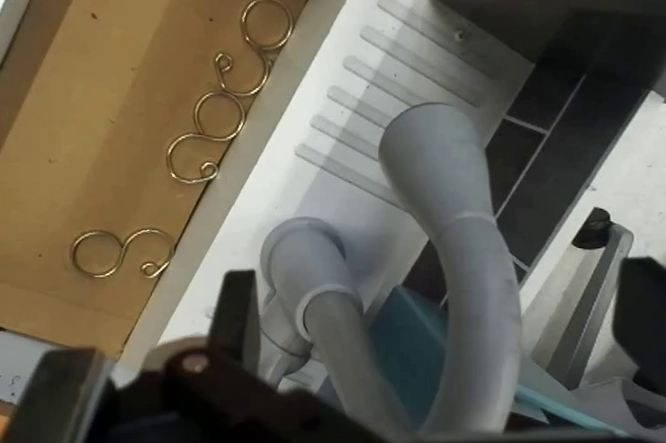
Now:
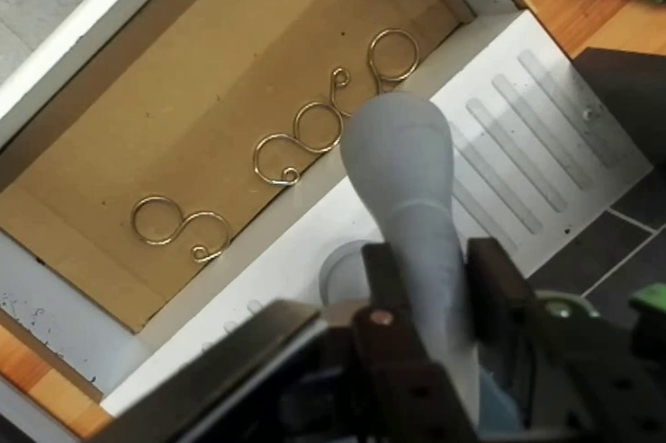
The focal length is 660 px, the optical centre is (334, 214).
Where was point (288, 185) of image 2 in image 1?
[209, 180]
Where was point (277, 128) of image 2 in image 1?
[181, 130]
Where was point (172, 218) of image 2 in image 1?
[111, 247]
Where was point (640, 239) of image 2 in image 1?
[538, 140]
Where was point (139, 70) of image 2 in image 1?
[23, 122]
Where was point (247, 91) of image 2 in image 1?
[137, 105]
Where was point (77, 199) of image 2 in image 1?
[13, 260]
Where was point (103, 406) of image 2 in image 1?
out of view
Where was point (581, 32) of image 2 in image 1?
out of view
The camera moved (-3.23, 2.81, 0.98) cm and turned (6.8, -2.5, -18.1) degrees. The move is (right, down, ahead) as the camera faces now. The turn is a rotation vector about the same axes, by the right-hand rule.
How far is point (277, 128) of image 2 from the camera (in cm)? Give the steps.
Match in image 1: (181, 130)
Lens distortion: small
Corrected for the turn = (181, 130) rotated by (-6.8, 2.5, 18.1) degrees = (233, 170)
Parallax in x = 233 - 277 = -44 px
Pixels from centre = 233 - 334 = -101 px
Depth = (focal length * move right - pixels from centre * move ahead) / parallax = (660 * (-3.23) - (-101) * 0.98) / (-44) = (-2131.8 - (-98.98)) / (-44) = -2032.82 / (-44) = 46.2 cm
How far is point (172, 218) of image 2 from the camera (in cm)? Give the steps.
Match in image 1: (111, 247)
Lens distortion: small
Corrected for the turn = (111, 247) rotated by (-6.8, 2.5, 18.1) degrees = (129, 258)
Parallax in x = 129 - 172 = -43 px
Pixels from centre = 129 - 334 = -205 px
Depth = (focal length * move right - pixels from centre * move ahead) / parallax = (660 * (-3.23) - (-205) * 0.98) / (-43) = (-2131.8 - (-200.9)) / (-43) = -1930.9 / (-43) = 44.9 cm
